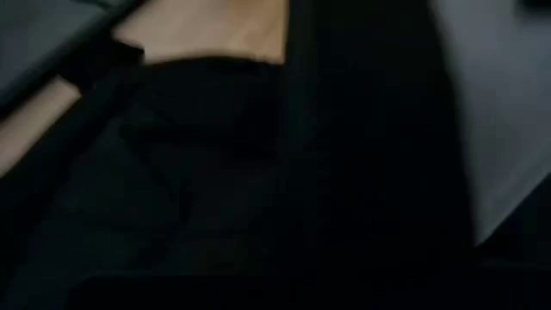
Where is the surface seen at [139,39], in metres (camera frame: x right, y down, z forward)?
(-0.195, -0.168, 0.391)

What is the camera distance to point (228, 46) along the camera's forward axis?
0.377m

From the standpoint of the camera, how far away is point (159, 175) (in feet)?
0.701

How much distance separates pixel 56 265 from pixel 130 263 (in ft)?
0.144

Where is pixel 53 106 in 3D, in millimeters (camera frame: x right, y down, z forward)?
(-265, -61, 326)

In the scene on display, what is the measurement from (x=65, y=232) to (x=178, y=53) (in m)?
0.267

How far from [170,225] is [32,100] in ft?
0.935

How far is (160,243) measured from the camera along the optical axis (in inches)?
7.43

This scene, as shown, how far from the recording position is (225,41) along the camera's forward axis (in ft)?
1.255

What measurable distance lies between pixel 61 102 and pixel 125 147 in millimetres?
187

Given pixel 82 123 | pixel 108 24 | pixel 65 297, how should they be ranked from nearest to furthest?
pixel 65 297 < pixel 82 123 < pixel 108 24

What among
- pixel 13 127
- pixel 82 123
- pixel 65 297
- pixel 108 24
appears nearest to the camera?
pixel 65 297

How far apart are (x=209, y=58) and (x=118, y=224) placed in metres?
0.183

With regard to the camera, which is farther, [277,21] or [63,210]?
[277,21]

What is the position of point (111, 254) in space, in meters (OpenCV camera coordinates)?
(-0.107, 0.062, 0.178)

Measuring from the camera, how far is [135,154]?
0.218 metres

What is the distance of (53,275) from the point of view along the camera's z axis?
6.65 inches

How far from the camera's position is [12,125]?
1.021 feet

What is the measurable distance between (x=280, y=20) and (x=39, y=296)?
401mm

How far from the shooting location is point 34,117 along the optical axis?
317 mm

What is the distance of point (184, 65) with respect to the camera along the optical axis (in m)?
0.278

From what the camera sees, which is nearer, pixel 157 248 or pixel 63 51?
pixel 157 248

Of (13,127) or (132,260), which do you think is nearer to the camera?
(132,260)
